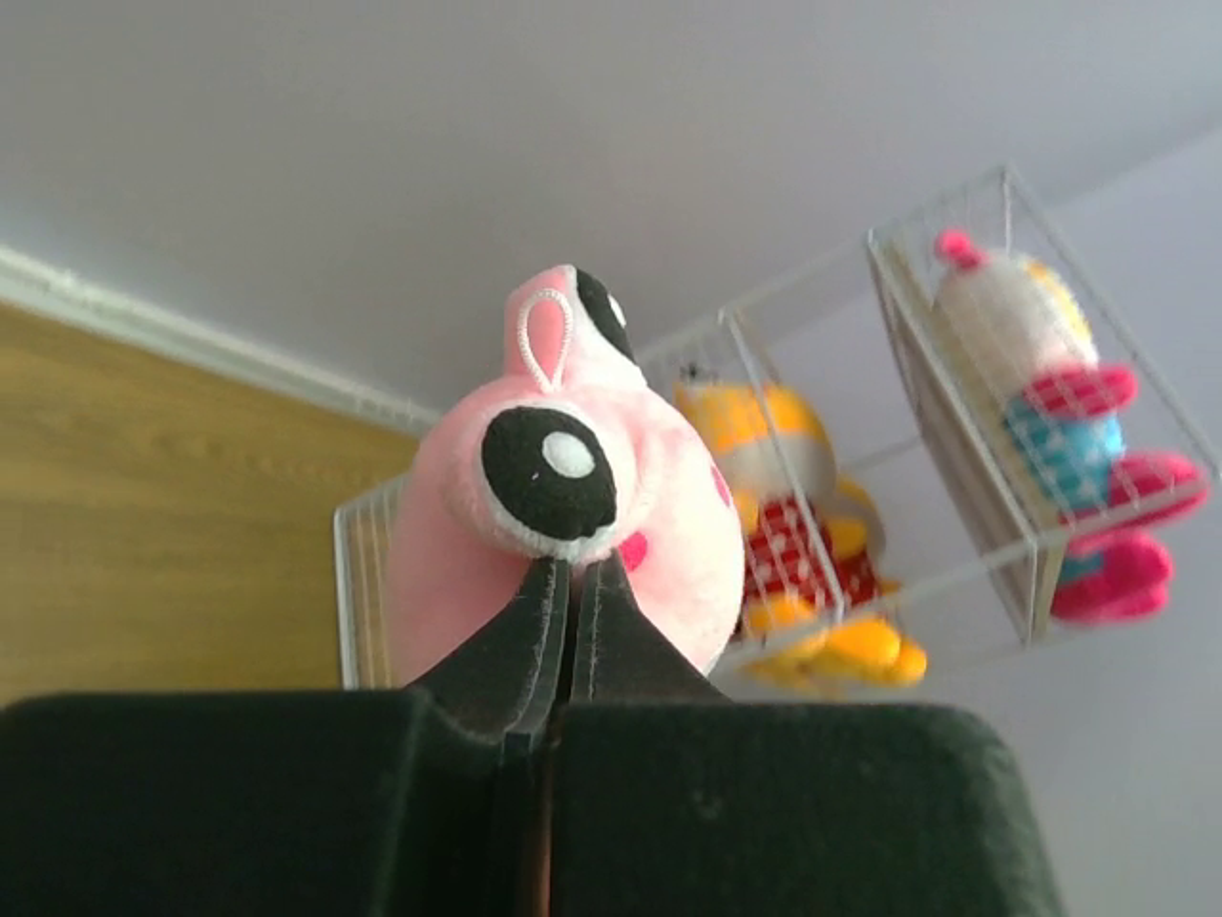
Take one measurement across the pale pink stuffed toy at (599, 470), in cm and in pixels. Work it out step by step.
Physical size ≈ 6.5 cm
Edge pixels: (408, 477), (714, 467)
Size in pixels = √((714 − 408)² + (477 − 467)²) = 306 px
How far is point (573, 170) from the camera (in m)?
0.48
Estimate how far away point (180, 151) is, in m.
0.37
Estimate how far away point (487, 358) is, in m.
0.67
